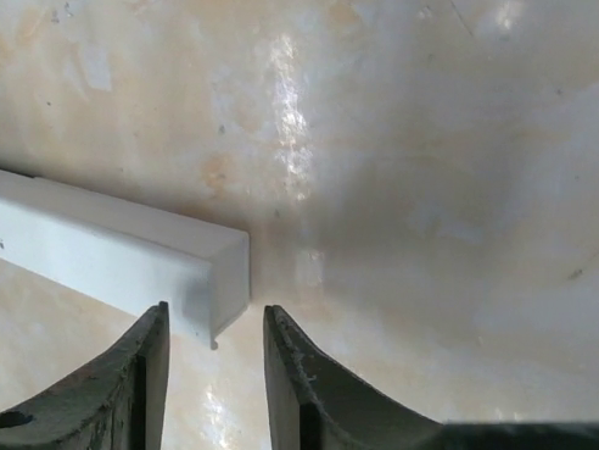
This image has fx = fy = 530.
Operator: In terms of distance from the camera, does the spot at pixel 33,126 exceed the spot at pixel 409,107?
Robot: yes
Operator: Need depth of the spot at pixel 171,268 from the camera. (Unit: mm)
Robot: 151
Operator: Could you tell me how far apart the spot at pixel 171,268 and the spot at pixel 558,143 really are, in mm?
Robot: 102
Operator: Using depth, how far is the spot at pixel 409,107 from the spot at pixel 266,120, in mm?
Robot: 40
Operator: 300 mm: is the spot at pixel 89,272 farther than that from the camera?
Robot: no
